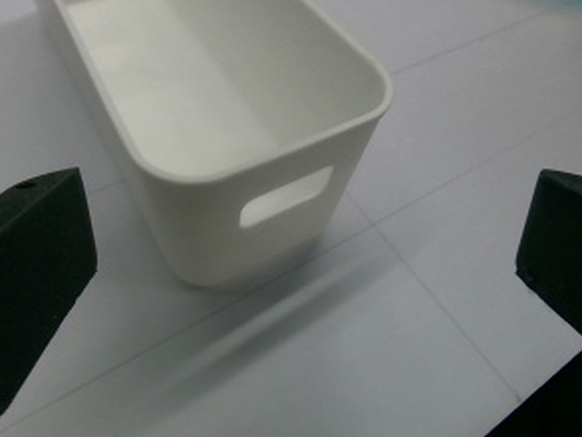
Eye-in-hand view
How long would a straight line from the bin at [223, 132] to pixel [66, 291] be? About 0.193 metres, straight-line.
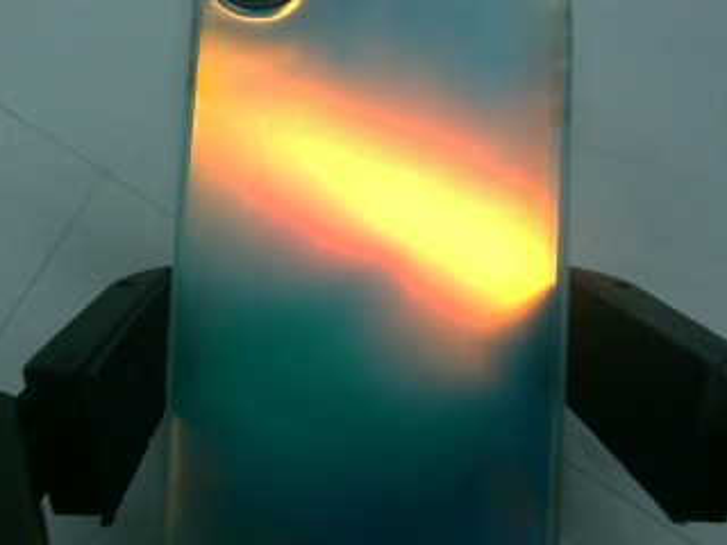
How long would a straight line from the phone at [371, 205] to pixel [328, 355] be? About 0.027 metres, straight-line.
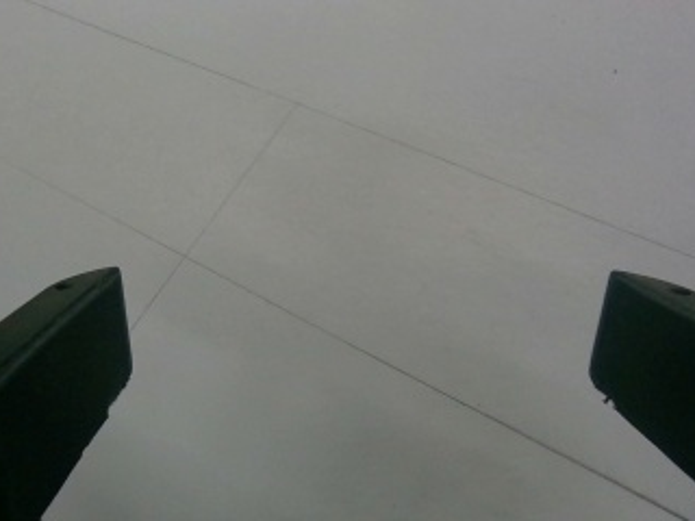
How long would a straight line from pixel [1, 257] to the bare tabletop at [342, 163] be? About 0.155 metres, straight-line.
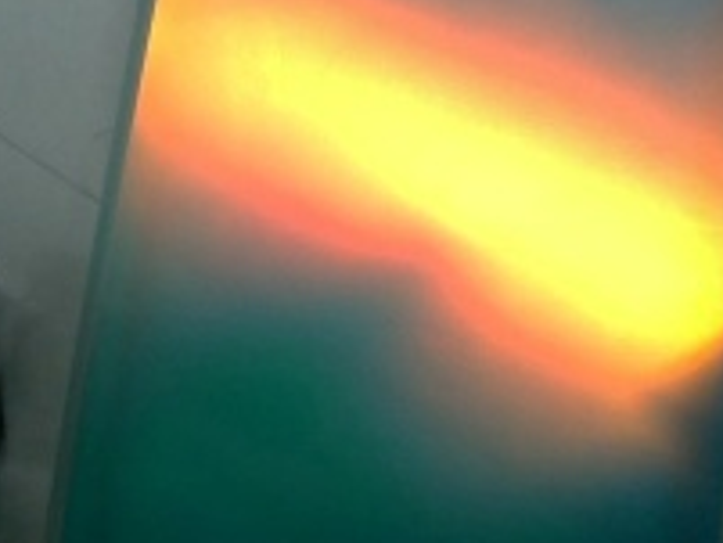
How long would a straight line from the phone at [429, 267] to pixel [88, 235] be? About 0.043 metres, straight-line.
